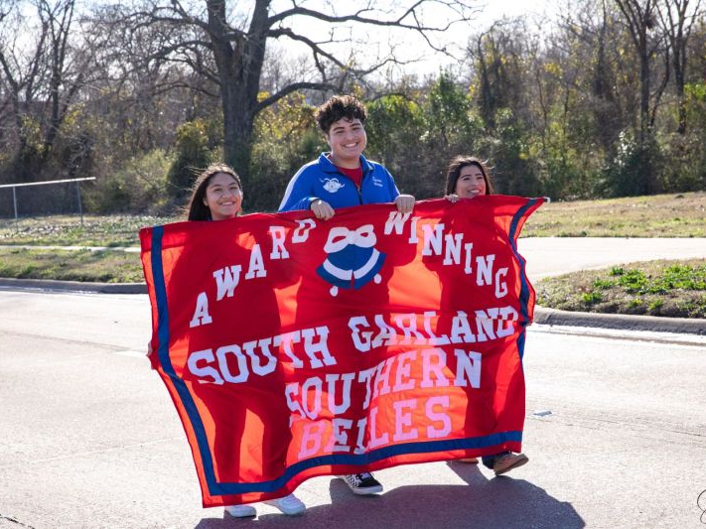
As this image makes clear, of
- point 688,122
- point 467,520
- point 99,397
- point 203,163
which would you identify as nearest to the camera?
point 467,520

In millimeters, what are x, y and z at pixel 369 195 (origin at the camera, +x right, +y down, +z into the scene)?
(91, -375, 5698)

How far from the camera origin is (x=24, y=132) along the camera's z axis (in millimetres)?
50672

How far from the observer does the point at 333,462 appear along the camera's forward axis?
5.16m

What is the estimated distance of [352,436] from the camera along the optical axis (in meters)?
5.24

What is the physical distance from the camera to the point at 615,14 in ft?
137

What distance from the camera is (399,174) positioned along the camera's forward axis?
111 ft

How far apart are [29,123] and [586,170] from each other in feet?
92.1

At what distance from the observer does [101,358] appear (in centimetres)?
1013

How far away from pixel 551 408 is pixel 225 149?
1253 inches

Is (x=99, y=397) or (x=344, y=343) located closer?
(x=344, y=343)

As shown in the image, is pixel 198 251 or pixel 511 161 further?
pixel 511 161

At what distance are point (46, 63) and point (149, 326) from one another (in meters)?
45.8

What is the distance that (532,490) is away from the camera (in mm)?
5232

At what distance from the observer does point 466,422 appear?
5.42m

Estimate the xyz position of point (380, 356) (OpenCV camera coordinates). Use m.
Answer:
(0.14, 0.47, 5.42)

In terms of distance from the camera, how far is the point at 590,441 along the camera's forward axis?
20.2ft

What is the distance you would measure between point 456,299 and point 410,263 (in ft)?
1.01

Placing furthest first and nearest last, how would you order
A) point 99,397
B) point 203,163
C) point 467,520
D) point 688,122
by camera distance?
1. point 203,163
2. point 688,122
3. point 99,397
4. point 467,520

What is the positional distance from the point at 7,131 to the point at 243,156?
24.0 metres

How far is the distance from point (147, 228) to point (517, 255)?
2.02m

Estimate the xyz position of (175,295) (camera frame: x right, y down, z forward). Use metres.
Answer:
(-0.85, 0.15, 5.08)
